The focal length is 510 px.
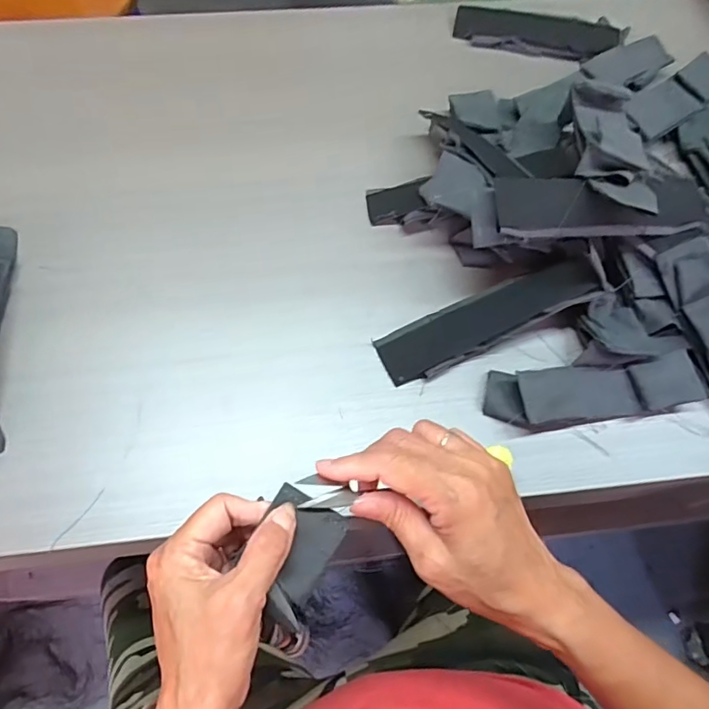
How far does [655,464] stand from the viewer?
1.382 feet

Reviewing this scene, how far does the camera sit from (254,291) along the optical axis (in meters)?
0.52

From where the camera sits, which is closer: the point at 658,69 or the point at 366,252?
the point at 366,252

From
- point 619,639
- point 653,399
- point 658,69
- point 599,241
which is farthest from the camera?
point 658,69

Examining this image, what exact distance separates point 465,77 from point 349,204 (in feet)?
0.66

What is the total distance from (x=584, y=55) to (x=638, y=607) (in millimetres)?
1019

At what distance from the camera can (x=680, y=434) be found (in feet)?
1.42

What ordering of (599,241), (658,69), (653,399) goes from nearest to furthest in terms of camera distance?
(653,399) < (599,241) < (658,69)

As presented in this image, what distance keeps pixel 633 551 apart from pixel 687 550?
0.309 feet

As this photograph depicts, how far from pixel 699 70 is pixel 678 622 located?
992mm

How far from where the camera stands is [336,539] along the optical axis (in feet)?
0.94

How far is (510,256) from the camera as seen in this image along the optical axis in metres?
0.47

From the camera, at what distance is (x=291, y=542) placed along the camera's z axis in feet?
0.90

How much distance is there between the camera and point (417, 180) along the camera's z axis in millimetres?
504

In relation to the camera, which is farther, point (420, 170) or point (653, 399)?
point (420, 170)

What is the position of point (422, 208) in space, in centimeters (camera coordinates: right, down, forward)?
(6.2, -13.4, 48.4)

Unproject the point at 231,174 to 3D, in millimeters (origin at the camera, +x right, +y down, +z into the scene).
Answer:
(-121, -175, 509)

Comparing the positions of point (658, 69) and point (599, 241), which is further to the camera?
point (658, 69)

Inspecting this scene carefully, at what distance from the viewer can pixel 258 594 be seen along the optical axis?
0.24 metres

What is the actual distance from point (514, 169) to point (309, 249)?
0.661 ft

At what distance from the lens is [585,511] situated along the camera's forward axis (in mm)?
1081

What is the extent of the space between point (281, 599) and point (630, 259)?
40.1cm

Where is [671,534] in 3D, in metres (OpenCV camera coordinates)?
(0.631, 0.361, 1.027)
